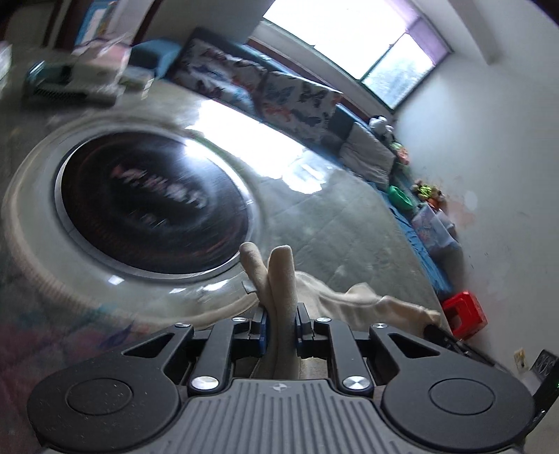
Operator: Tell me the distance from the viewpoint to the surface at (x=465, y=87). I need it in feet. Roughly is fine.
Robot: about 6 feet
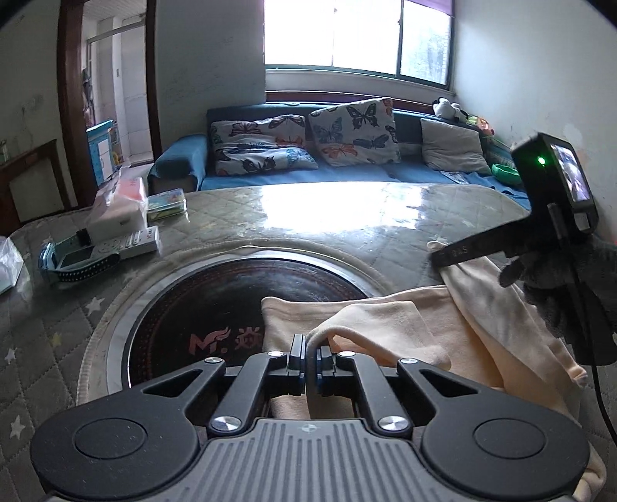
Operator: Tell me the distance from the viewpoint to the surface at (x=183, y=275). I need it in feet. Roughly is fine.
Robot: about 1 foot
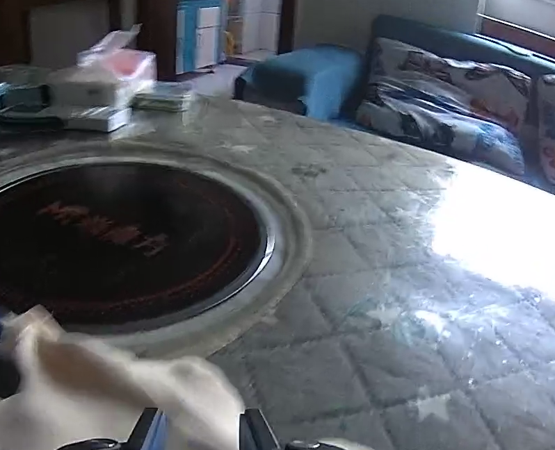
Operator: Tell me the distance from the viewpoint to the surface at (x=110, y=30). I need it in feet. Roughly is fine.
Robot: about 8 feet
